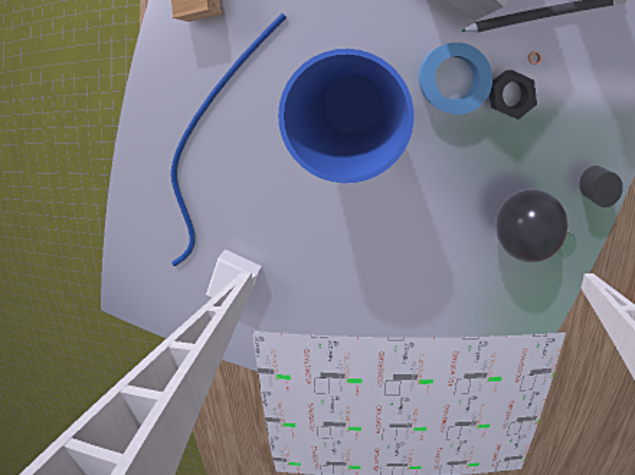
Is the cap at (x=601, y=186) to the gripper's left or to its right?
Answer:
Right.
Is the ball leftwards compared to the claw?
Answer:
No.
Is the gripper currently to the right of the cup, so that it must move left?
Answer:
Yes.
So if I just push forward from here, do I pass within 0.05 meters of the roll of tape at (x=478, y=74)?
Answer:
No.
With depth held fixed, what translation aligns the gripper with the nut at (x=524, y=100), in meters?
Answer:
Right: 0.092 meters, then up: 0.033 meters.
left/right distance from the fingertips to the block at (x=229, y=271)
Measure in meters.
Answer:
Left: 0.138 meters.
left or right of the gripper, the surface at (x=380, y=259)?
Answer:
Left.
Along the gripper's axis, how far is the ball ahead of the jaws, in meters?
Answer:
Approx. 0.159 meters.
